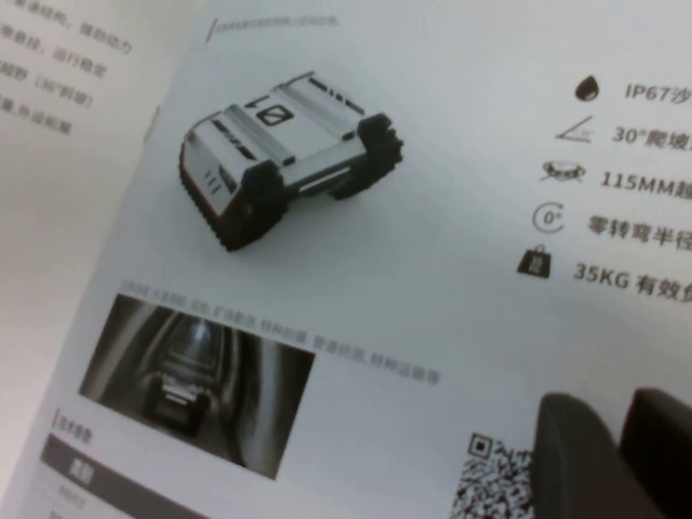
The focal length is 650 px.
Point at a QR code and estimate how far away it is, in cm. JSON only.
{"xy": [493, 491], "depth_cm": 11.5}
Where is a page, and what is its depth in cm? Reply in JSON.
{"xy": [347, 350], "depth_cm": 12.8}
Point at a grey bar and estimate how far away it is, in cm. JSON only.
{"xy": [111, 487], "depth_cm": 14.1}
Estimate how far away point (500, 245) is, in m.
0.124
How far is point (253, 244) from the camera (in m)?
0.144
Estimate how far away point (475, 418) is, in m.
0.116
